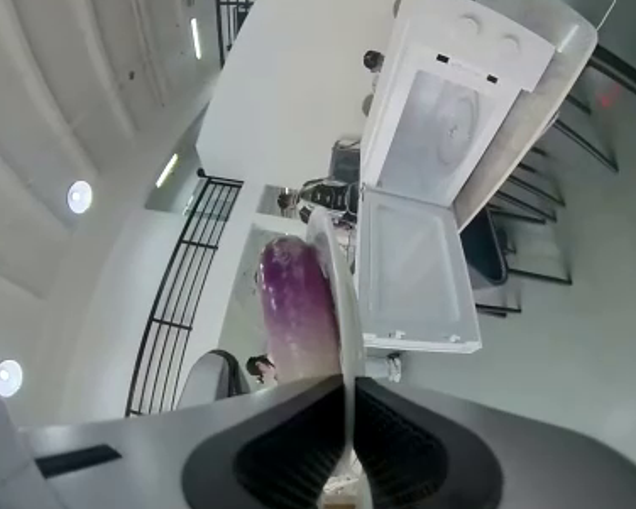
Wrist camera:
> farther from camera: the eggplant at x=296, y=305 than the spot at x=288, y=129? Reply YES or NO.
NO.
> In this picture, how far from the camera is the spot at x=516, y=345 (feet)? A rough figure will do. Don't use digits.
Three feet.
> Distance from camera: which is greater, the spot at x=364, y=36 or the spot at x=237, y=149?
The spot at x=237, y=149.
> what is distance of the spot at x=454, y=198 to the camera
Give it in feet. A rough figure will do. Don't use digits.
Two feet.
> Give me the depth of the spot at x=318, y=171. Give it in feet. A rough figure will do. Don't use digits.
Fifteen feet.
> From the camera's point of view, is the spot at x=247, y=197 more than 40 feet away? Reply YES or NO.
NO.
> Roughly how far is the spot at x=318, y=171 from the eggplant at x=296, y=305 in the actual scene (feet)? A rough figure will do. Don't use digits.
Fifteen feet.
